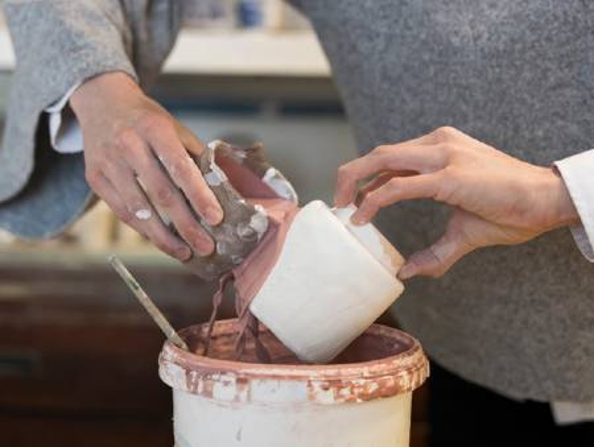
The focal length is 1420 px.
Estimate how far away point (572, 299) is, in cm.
120.4
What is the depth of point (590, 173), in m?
0.985
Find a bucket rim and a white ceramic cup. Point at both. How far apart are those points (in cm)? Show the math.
Bucket rim: at (313, 375), depth ≈ 94.0 cm
White ceramic cup: at (328, 282), depth ≈ 97.9 cm
Difference in the image plane ≈ 6.0 cm
Depth difference = 97.9 - 94.0 = 3.9 cm
Distance = √(difference in the image plane² + depth difference²) = √(6.0² + 3.9²) = 7.2 cm
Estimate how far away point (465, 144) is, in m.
1.001
